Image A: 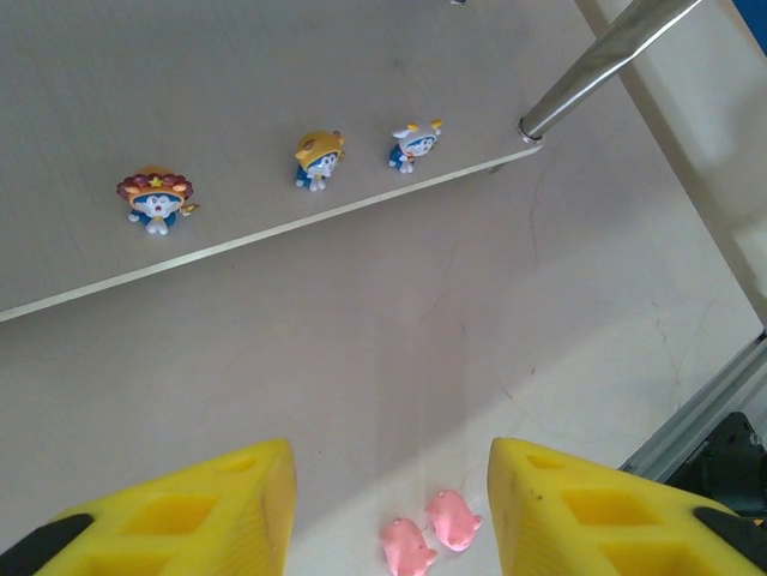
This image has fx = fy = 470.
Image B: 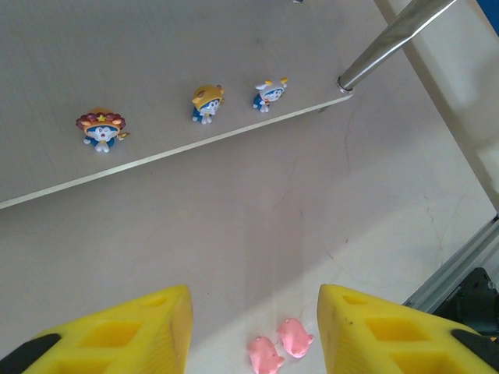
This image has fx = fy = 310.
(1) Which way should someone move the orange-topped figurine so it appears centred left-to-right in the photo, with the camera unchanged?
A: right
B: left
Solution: A
